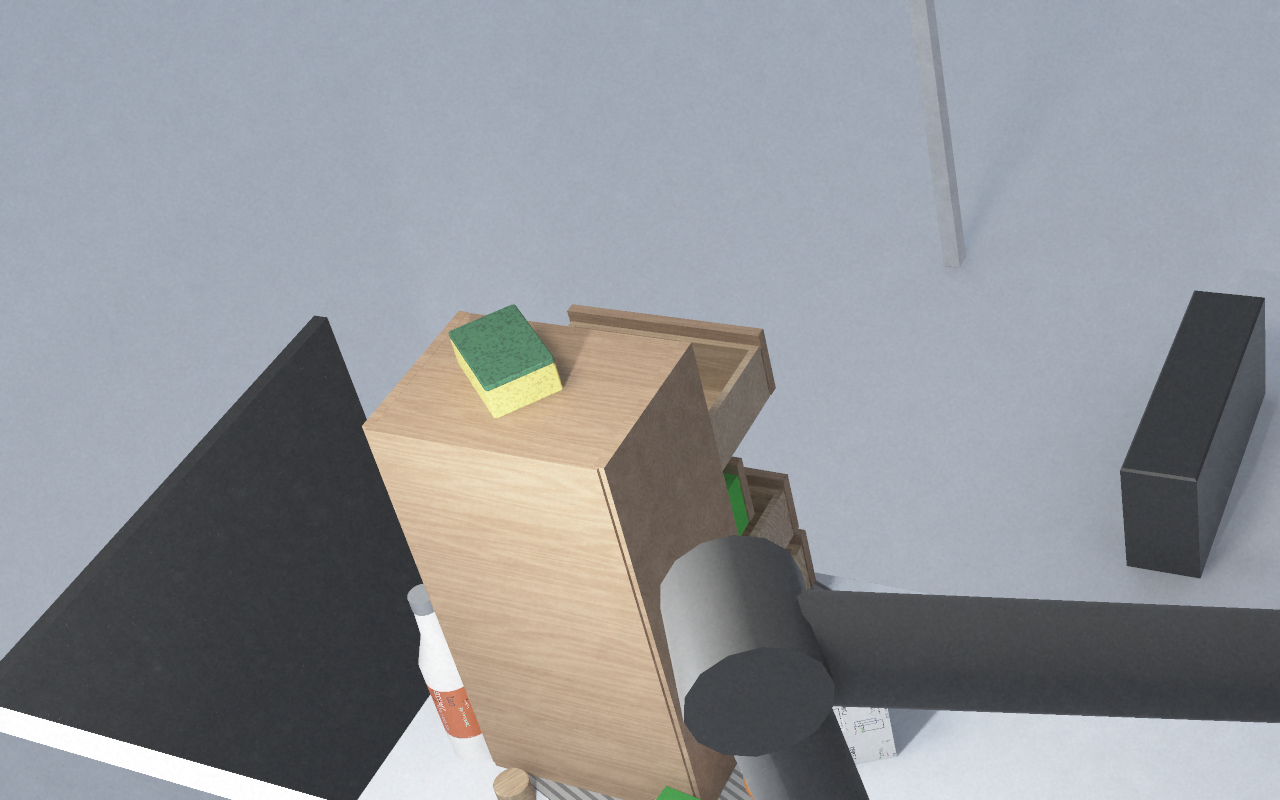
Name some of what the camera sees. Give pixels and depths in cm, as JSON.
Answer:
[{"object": "cylinder", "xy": [513, 785], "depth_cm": 197.6}]

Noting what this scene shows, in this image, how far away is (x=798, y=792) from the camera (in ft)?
4.526

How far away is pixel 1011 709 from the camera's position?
1.333 meters

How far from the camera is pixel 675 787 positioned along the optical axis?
1913mm

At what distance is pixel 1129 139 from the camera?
4.381 metres

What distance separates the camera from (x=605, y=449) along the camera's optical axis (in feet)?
5.440

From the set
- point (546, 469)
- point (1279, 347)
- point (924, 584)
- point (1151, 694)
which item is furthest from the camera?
point (1279, 347)

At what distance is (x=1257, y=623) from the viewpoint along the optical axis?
4.409 ft

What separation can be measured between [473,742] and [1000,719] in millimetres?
561

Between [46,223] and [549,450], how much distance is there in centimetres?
386.0

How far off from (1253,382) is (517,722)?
78.76 inches

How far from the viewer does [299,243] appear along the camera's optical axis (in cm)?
480.4

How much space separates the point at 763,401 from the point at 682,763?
379 mm

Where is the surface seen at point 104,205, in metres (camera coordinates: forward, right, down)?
(5.182, -1.471, -0.534)

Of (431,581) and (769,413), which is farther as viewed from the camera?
(769,413)

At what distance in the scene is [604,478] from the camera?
64.84 inches

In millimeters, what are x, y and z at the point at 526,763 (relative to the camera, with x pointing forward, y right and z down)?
(2017, -121, 389)
